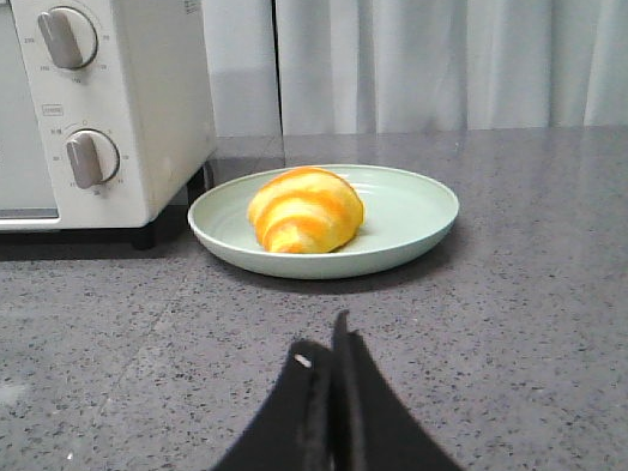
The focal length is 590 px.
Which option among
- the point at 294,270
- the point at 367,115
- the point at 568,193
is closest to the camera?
the point at 294,270

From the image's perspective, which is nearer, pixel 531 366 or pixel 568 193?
pixel 531 366

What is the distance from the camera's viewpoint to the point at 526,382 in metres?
0.274

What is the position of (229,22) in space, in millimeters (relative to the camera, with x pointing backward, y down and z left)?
(-706, -256, 101)

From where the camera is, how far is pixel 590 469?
0.225 m

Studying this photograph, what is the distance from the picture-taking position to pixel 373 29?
0.707 metres

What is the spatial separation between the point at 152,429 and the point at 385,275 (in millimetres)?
179

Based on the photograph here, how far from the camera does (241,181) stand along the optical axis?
495mm

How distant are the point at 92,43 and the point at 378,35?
424 millimetres

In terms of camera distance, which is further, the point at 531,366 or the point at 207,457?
the point at 531,366

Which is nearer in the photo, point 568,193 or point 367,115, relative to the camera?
point 568,193

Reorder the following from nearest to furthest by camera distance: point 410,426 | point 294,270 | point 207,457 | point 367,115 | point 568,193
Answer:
point 410,426 → point 207,457 → point 294,270 → point 568,193 → point 367,115

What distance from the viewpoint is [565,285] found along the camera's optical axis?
0.357 m

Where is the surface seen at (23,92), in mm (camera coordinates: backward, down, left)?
(-376, -90, 184)

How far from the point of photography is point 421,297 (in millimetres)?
352

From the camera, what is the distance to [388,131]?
749 millimetres

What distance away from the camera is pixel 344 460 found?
0.086 metres

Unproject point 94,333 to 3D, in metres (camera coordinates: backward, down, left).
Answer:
(-0.332, 0.055, 0.122)

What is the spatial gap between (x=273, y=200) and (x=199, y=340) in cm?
11.9

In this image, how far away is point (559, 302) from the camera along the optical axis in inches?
13.36

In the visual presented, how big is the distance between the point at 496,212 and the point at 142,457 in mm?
335

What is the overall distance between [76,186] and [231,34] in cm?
38.5

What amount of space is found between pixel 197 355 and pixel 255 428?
23.4cm
